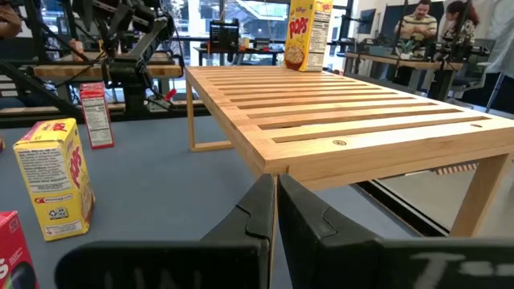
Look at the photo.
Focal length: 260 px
Operator: How far are the fingers' ends from the yellow cereal box at (49,148)?
Robot: 26.5 cm.
